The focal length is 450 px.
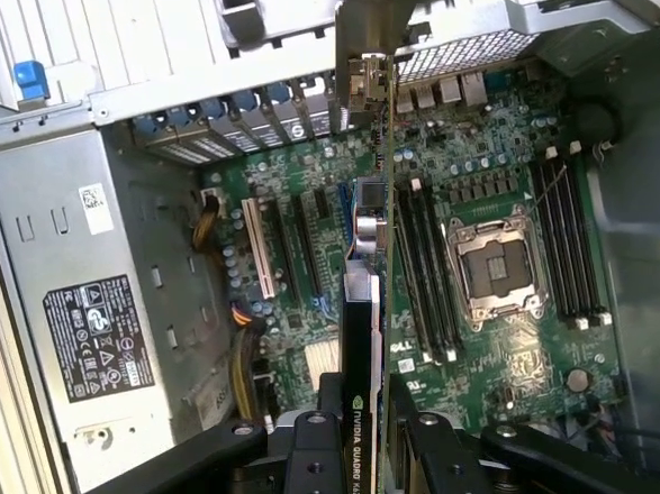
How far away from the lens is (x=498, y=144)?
37.6 centimetres

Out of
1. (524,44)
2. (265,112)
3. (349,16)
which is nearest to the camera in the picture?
(349,16)

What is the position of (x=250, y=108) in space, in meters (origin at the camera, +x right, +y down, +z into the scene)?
(-0.048, -0.083, 0.265)

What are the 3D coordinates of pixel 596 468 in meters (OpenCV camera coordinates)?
(0.057, 0.048, 0.094)

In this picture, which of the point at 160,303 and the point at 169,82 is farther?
the point at 160,303

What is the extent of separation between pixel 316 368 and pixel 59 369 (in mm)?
201

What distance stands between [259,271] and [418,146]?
171 millimetres

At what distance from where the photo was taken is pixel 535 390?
39.1 centimetres

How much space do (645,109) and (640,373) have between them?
0.21 meters

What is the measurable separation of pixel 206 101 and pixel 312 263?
0.17 metres

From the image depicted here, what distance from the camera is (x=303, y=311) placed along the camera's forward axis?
0.39 m

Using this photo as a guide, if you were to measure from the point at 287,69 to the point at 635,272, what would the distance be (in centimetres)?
30.6

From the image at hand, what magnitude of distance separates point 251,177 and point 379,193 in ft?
0.80

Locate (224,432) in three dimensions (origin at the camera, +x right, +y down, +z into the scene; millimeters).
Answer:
(-25, 45, 106)

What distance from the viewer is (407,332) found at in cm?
39.0

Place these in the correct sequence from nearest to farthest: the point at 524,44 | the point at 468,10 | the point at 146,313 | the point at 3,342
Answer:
1. the point at 468,10
2. the point at 146,313
3. the point at 524,44
4. the point at 3,342

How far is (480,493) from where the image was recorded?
0.269 feet

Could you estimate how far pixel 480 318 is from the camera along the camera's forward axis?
0.38 m

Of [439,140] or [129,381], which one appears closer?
[129,381]

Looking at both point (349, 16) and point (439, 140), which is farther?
point (439, 140)

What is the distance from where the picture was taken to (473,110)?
36.7 centimetres

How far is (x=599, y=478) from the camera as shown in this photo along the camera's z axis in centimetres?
9.0

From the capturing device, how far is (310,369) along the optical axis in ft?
1.27
